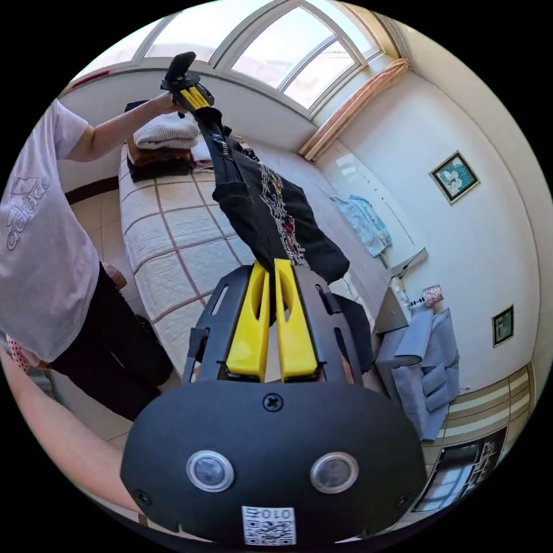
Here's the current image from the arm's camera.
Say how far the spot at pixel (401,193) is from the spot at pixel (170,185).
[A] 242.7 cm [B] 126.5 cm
A
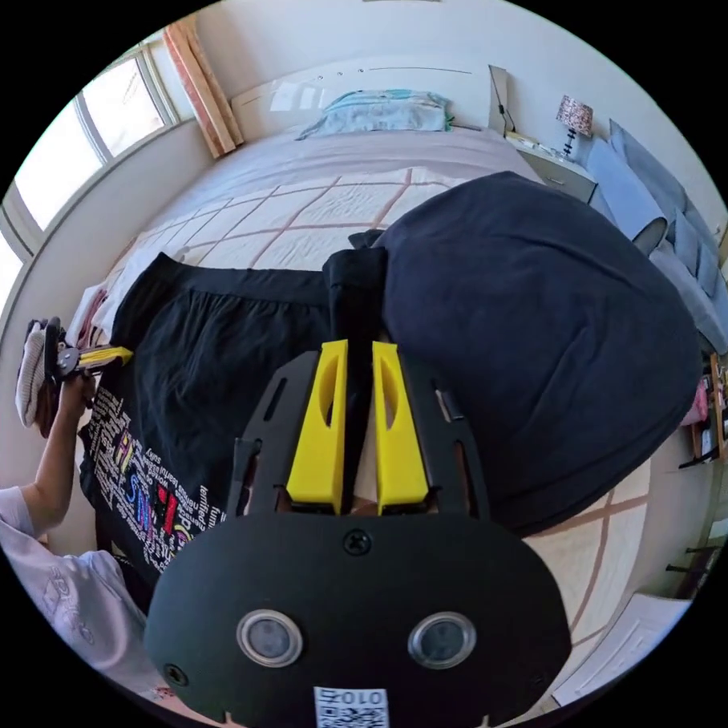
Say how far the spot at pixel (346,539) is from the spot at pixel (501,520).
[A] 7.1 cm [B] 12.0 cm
B
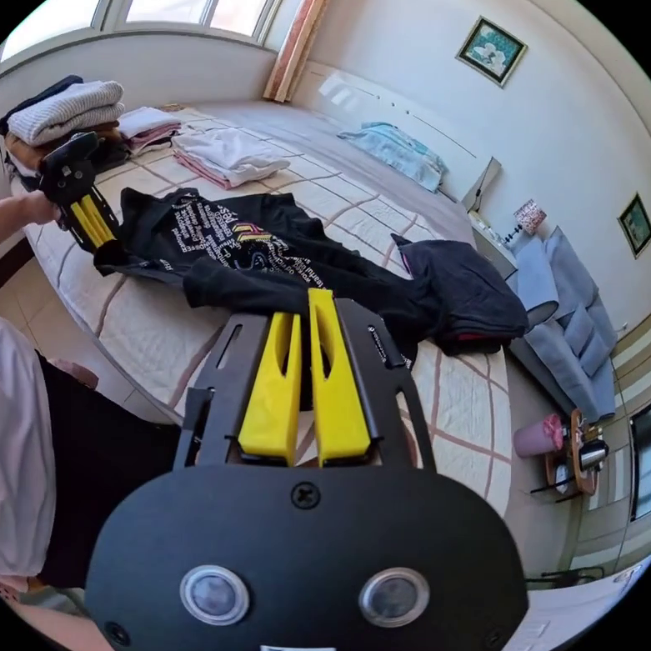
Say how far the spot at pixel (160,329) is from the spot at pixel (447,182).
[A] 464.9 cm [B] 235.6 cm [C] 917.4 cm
B
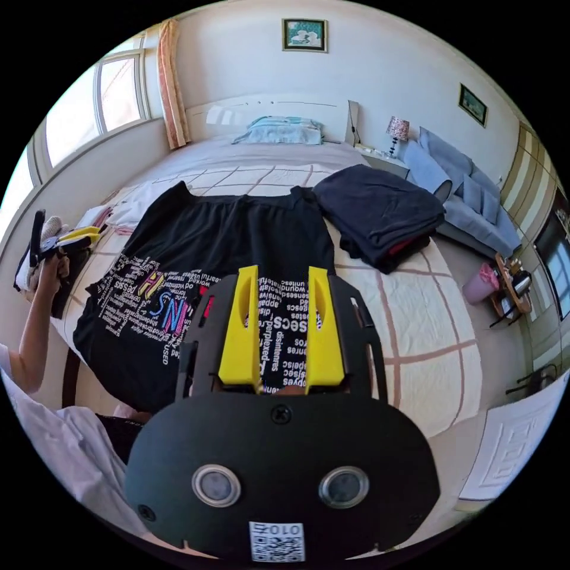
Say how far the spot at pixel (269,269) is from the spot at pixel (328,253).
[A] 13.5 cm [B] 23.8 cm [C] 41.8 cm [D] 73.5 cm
A
